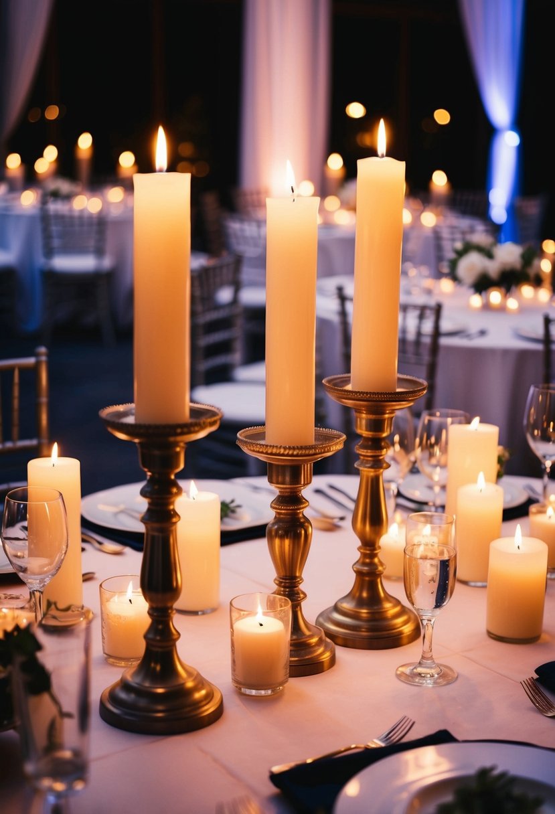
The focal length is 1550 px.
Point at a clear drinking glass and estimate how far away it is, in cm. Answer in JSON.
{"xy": [55, 705], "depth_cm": 112.6}
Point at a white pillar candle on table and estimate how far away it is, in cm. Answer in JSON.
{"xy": [162, 294], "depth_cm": 132.2}
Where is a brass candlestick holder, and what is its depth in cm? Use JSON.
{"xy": [161, 663], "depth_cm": 138.2}
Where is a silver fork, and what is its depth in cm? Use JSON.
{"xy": [371, 744], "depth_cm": 133.3}
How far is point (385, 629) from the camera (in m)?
1.57
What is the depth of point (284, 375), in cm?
145.1
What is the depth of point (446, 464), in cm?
190.9
